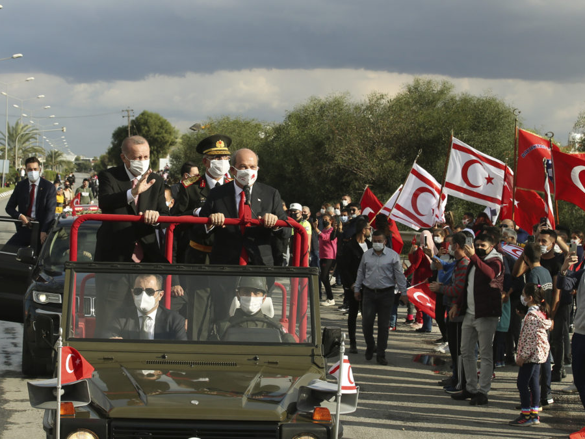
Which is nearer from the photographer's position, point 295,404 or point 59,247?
point 295,404

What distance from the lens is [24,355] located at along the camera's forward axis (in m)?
9.05

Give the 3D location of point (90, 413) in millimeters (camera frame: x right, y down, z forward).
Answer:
(-1055, 1010, 3976)

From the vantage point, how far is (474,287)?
343 inches

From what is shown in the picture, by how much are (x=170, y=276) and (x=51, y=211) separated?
22.7 feet

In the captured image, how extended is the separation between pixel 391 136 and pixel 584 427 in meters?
31.2

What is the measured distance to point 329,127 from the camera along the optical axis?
41190 millimetres

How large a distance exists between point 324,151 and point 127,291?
121 feet

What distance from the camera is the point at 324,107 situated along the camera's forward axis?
46.7 meters

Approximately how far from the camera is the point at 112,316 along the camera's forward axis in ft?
16.1

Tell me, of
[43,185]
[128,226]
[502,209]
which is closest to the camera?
[128,226]

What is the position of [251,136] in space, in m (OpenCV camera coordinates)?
(-3.65, -7.32, 67.32)

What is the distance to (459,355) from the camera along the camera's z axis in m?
9.33

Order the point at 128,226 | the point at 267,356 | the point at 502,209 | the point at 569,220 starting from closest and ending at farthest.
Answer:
the point at 267,356 < the point at 128,226 < the point at 502,209 < the point at 569,220

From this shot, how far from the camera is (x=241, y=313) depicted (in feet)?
16.6

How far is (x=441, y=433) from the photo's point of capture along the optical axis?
7.48 m

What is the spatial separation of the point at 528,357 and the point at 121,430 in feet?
17.0

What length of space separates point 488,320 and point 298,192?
37962 millimetres

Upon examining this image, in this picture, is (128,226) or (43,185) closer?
(128,226)

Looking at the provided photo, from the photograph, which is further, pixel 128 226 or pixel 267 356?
pixel 128 226

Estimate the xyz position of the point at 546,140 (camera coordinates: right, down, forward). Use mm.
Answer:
(4487, -1399, 13308)

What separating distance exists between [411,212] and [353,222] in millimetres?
2482

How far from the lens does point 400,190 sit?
1561cm
